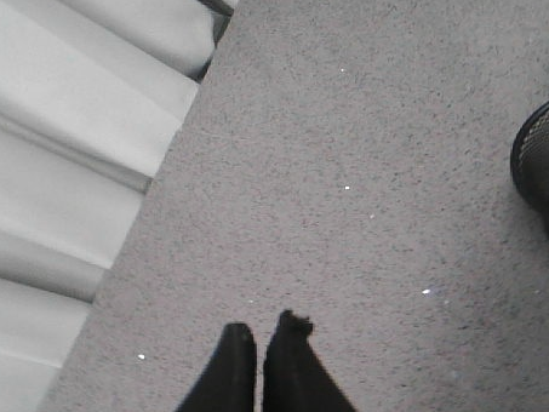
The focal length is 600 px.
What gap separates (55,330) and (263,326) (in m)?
0.227

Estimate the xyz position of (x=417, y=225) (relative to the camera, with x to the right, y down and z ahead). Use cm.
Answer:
(11.6, 1.6, 48.8)

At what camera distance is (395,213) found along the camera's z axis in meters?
0.502

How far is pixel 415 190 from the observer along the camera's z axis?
1.646 feet

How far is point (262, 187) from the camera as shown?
1.925 feet

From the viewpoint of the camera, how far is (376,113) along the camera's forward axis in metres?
0.553

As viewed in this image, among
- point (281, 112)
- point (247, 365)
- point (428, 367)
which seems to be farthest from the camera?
point (281, 112)

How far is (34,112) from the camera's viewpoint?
0.552 metres

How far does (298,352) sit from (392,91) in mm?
484

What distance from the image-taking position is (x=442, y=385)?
429 mm

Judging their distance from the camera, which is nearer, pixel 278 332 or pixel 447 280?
pixel 278 332

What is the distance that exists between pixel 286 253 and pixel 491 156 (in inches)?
7.53

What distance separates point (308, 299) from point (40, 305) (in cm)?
26.9

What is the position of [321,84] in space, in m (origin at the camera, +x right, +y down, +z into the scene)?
(0.048, -0.123, 0.601)

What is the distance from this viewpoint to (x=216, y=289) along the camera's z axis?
1.853 feet

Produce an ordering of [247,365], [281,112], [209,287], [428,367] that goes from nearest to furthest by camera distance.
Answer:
[247,365], [428,367], [209,287], [281,112]

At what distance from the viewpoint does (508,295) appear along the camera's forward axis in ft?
1.414

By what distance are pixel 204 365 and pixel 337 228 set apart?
171 mm

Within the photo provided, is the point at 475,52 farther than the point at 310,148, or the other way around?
the point at 310,148

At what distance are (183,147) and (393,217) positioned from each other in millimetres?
271

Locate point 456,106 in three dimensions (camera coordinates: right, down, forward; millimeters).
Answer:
(155, -85, 514)

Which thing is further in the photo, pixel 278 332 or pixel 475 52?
pixel 475 52

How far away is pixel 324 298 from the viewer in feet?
1.654
